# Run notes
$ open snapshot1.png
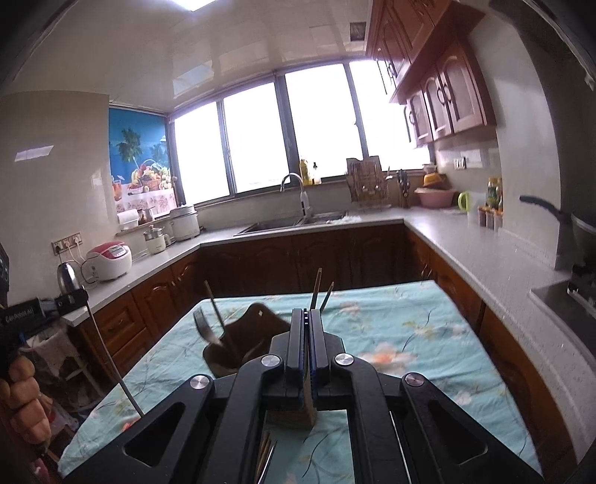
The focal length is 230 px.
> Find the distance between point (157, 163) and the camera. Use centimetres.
175.0 cm
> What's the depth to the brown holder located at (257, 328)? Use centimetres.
28.5 cm
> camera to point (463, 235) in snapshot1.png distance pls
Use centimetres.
74.2 cm
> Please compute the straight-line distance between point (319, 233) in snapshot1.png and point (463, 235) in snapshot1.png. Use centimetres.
78.7 cm
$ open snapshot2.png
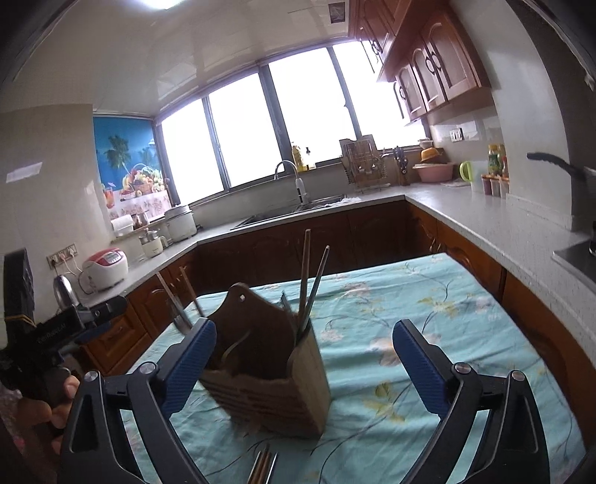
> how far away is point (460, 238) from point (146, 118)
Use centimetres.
265.7 cm
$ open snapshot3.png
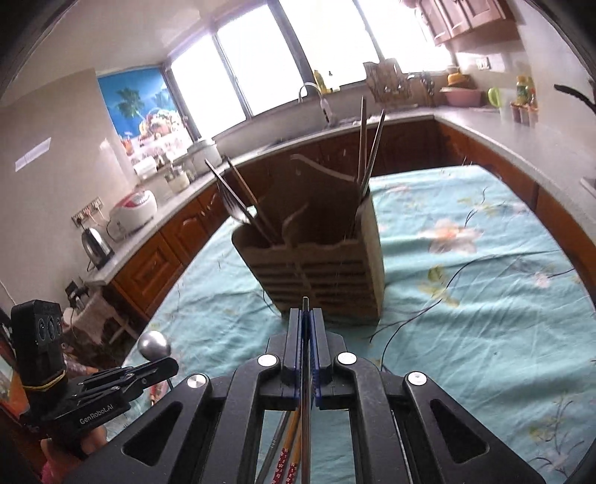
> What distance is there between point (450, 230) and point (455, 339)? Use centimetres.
18.3 cm
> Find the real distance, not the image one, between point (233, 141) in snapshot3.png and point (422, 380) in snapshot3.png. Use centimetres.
212.3 cm
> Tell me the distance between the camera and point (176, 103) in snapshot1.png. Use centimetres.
165.2 cm
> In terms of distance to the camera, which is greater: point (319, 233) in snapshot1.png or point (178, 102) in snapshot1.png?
Point (178, 102) in snapshot1.png
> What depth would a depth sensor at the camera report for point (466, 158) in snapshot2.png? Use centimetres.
107.5 cm
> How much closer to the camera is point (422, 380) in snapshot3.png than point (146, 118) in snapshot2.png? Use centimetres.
154.9 cm
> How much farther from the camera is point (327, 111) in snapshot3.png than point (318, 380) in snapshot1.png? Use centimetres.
129.4 cm
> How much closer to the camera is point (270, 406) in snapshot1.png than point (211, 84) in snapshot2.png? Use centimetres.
148.3 cm
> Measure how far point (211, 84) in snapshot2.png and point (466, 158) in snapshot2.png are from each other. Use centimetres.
215.5 cm
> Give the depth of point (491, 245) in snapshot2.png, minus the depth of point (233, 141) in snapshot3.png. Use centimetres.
-141.7 cm
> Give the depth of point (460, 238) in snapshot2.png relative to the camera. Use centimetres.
55.1 cm
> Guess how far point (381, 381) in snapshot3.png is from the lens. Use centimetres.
6.4 cm
